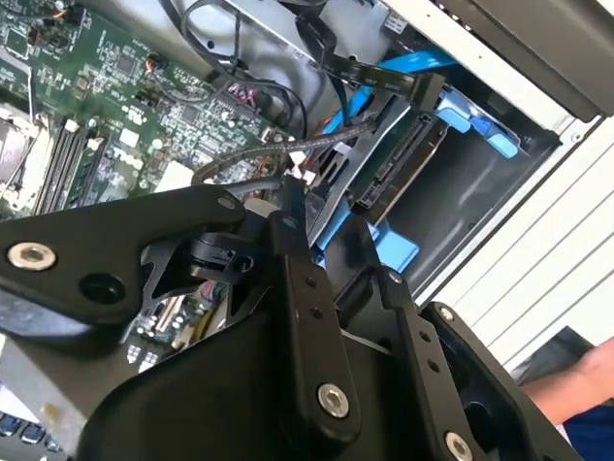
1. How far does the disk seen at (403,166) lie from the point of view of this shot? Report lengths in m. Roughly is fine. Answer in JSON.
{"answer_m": 0.19}
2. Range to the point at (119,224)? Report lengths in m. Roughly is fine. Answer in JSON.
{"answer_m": 0.08}
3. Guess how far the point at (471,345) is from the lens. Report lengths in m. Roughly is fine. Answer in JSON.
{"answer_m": 0.11}
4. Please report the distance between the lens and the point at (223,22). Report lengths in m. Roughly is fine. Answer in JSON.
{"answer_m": 0.30}
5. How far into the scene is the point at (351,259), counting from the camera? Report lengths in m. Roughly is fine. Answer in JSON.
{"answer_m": 0.14}
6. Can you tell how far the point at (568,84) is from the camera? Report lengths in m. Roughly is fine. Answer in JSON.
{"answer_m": 0.16}
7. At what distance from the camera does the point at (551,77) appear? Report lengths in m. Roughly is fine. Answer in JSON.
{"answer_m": 0.16}
